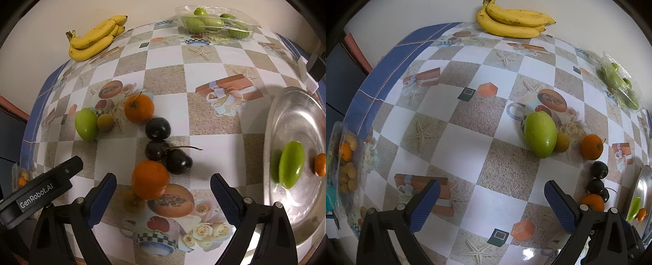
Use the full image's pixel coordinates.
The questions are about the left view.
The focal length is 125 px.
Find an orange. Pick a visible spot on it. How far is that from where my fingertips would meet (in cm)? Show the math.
Where the fingertips would meet: pixel (163, 174), depth ≈ 12.9 cm
Orange: pixel (149, 179), depth ≈ 10.7 cm
Ahead = object depth − fingertip depth = 10.7 − 12.9 = -2.2 cm
Right of the fingertips ≈ -1.2 cm
Down from the fingertips ≈ -0.1 cm
Total distance = √(ahead² + right² + down²) = √((-2.2)² + (-1.2)² + (-0.1)²) = 2.5 cm
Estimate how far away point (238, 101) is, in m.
0.14
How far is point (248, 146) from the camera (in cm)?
12.3
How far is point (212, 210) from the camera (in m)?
0.11
